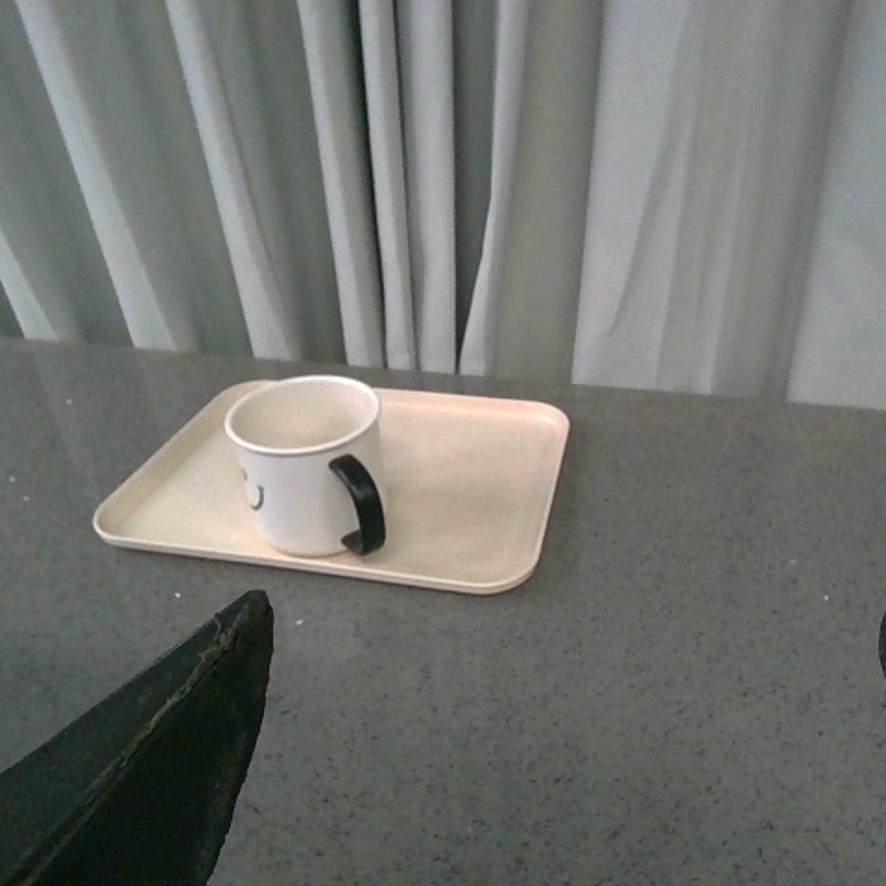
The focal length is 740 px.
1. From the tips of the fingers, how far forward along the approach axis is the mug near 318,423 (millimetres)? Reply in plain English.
The forward distance from the fingertips along the tool axis to the mug near 318,423 is 367 mm.
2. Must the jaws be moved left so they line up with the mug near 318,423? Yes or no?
Yes
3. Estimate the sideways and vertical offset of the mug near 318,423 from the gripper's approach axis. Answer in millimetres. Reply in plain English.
Aligning the claw with the mug near 318,423 in the tool frame takes 145 mm to the left and 165 mm down.
